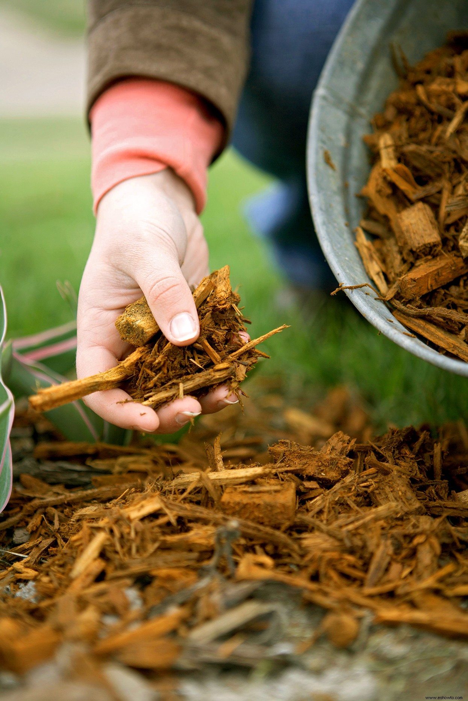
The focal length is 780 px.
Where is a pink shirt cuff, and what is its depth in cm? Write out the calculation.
Pixel: (152, 136)
Endpoints: (91, 133), (220, 137)
Apparent size = sqrt((220 - 91)^2 + (137 - 133)^2) = 129 px
True size ≈ 7.6 cm
Depth = focal length * true size / apparent size = 780 * 7.6 / 129 = 46.0 cm
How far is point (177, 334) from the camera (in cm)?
36.1
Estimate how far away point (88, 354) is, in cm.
39.2
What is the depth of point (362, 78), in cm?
45.3
